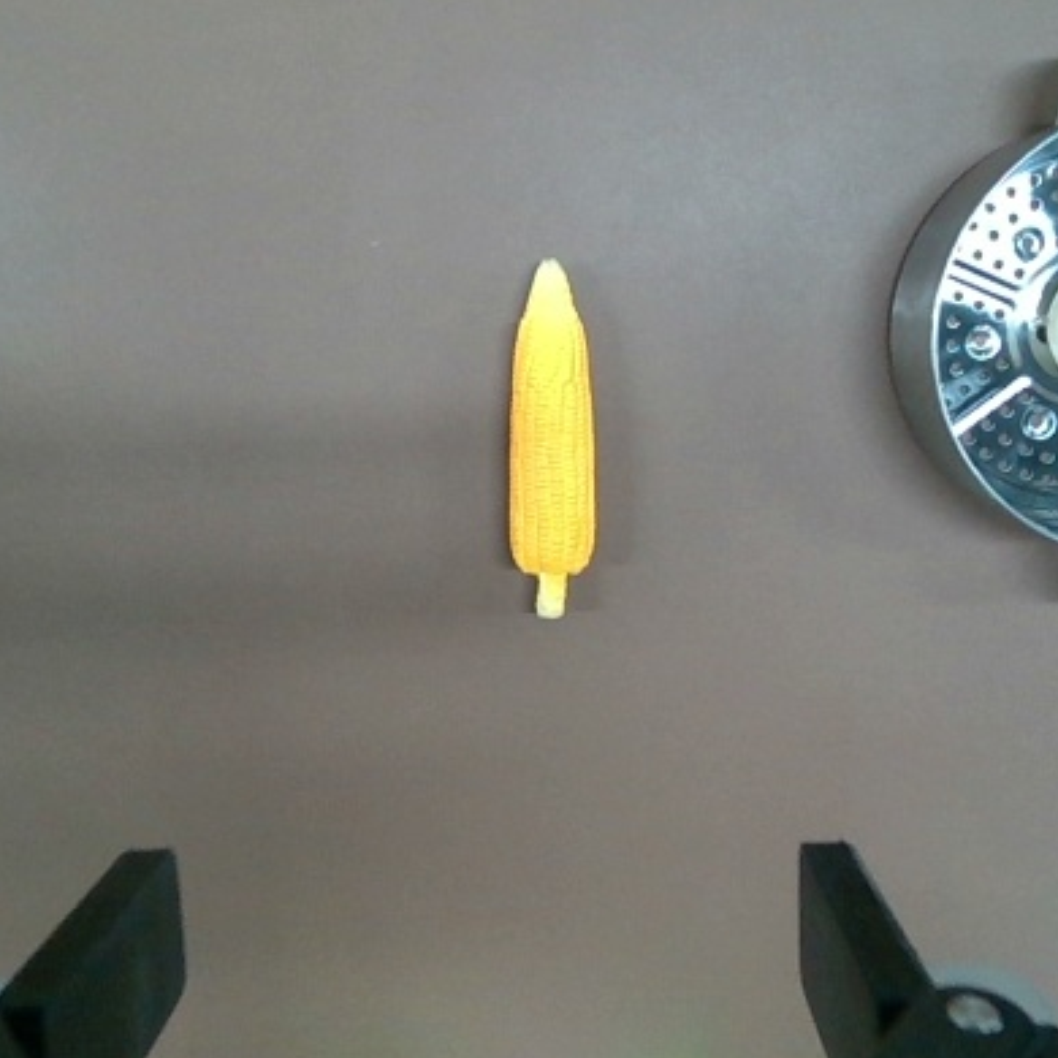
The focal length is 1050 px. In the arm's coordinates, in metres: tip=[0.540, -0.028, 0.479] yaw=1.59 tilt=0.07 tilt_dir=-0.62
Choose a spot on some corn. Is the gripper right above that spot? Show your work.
Corn: pixel (552, 516)
Where the gripper would land: (568, 452)
Error right in the image ≈ -0.009 m
Error up in the image ≈ -0.036 m
Image right, in the arm's axes = (cos(yaw), sin(yaw)) = (cos(1.59), sin(1.59)) = (-0.019, 1.000)
Image up, in the arm's axes = (-sin(yaw), cos(yaw)) = (-1.000, -0.019)
Move = error right · image right + error up · image up = -0.009 · (-0.019, 1.000) + (-0.036) · (-1.000, -0.019) = (0.036, -0.008) m
New position = tip + move = (0.540, -0.028) + (0.036, -0.008) = (0.576, -0.036) m
Distance to move = √(0.036² + (-0.008)²) = 0.037 m
Lined up (within 0.02 m)? 0.037 ≥ 0.02, so no
